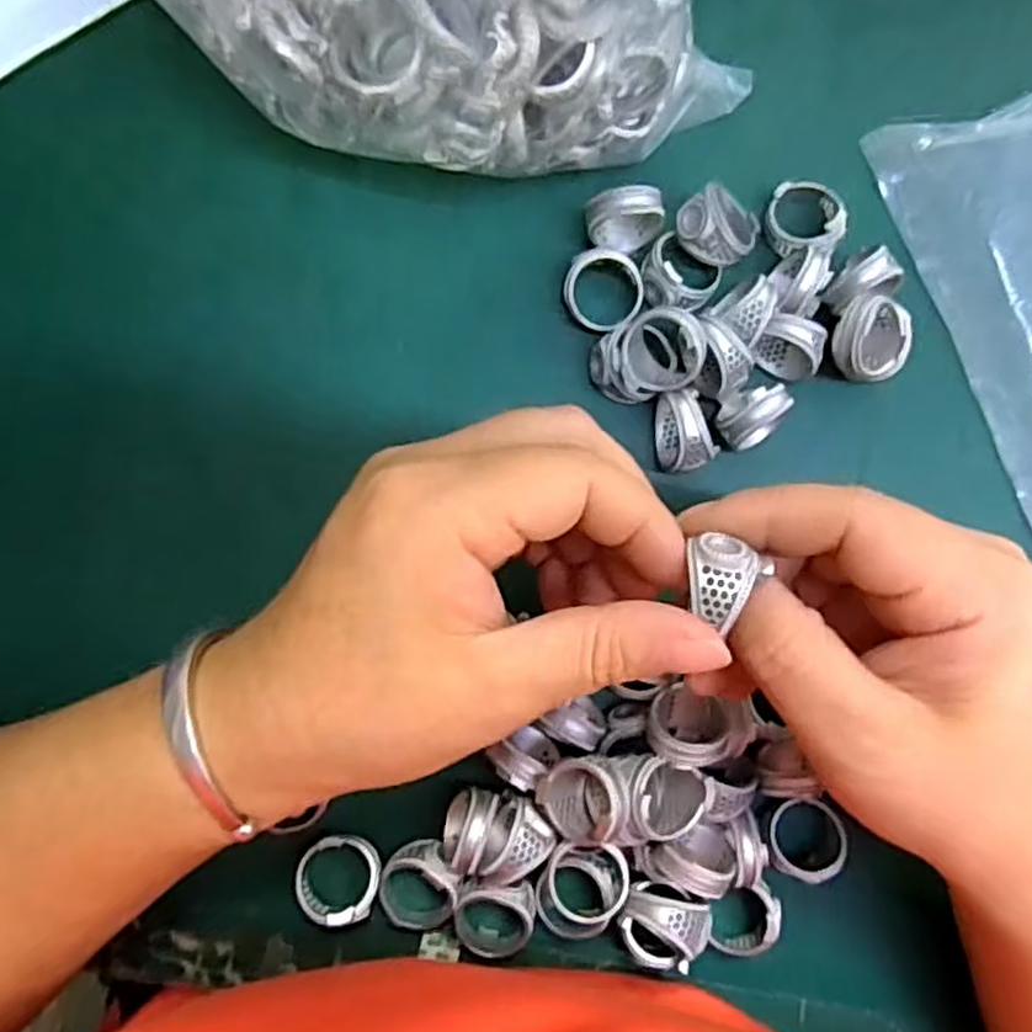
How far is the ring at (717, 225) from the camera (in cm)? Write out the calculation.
Edge pixels: (687, 199), (746, 257)
Real size ≈ 2.6 cm
Size in pixels = √((746 - 687)² + (257 - 199)²) = 83 px
Focal length ≈ 840 px
Distance = focal length · real size / size in pixels = 840 · 2.6 / 83 = 26.3 cm
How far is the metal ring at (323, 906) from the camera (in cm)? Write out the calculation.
Edge pixels: (336, 834), (336, 930)
Real size ≈ 2.8 cm
Size in pixels = 930 - 834 = 96 px
Distance = focal length · real size / size in pixels = 840 · 2.8 / 96 = 24.5 cm
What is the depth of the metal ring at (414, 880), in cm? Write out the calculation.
Edge pixels: (419, 840), (419, 932)
Real size ≈ 2.8 cm
Size in pixels = 932 - 840 = 92 px
Distance = focal length · real size / size in pixels = 840 · 2.8 / 92 = 25.6 cm
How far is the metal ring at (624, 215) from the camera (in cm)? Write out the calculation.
Edge pixels: (584, 219), (665, 219)
Real size ≈ 2.5 cm
Size in pixels = 665 - 584 = 81 px
Distance = focal length · real size / size in pixels = 840 · 2.5 / 81 = 25.9 cm
